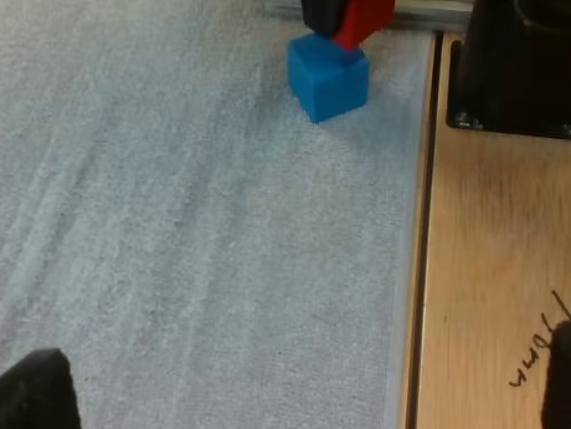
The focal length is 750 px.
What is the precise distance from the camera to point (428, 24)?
548mm

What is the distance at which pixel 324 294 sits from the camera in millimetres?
434

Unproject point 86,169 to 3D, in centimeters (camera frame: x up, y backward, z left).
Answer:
(2.9, -48.8, 12.9)

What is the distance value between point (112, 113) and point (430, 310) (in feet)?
0.82

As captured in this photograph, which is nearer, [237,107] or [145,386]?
[145,386]

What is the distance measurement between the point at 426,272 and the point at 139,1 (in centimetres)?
30.7

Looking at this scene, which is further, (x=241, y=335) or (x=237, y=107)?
(x=237, y=107)

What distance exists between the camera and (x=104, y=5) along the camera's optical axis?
57.4cm

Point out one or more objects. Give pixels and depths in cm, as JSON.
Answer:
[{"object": "red cube", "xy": [366, 1], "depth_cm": 41.6}, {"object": "blue cube", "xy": [327, 78], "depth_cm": 47.8}]

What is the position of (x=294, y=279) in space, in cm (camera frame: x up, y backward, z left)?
(-3.8, -43.9, -0.5)

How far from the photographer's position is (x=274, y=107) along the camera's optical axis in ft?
1.69

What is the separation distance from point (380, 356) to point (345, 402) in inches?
1.28

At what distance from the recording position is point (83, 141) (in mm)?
502

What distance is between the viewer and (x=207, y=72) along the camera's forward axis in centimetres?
53.4

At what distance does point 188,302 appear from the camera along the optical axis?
0.43 m

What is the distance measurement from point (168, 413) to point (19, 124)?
233mm

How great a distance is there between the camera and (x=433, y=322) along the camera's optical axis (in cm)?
42.1
